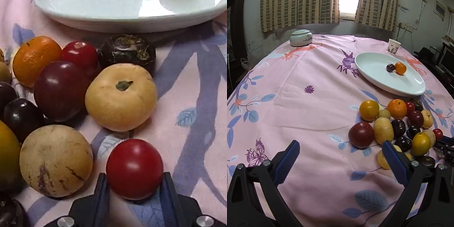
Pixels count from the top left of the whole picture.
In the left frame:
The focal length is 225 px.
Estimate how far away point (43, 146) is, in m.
0.106
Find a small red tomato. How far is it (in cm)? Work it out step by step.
Location: (135, 168)
Edges: (129, 200), (139, 139)
Span in the image = sqrt((139 - 129)^2 + (200 - 139)^2) = 62 px
Physical span: about 3.2 cm
Distance from the camera = focal length * physical span / span in the image = 225 * 3.2 / 62 = 11.6 cm
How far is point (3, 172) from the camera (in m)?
0.108
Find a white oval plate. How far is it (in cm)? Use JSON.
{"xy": [95, 5], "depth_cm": 23.7}
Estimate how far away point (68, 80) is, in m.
0.136
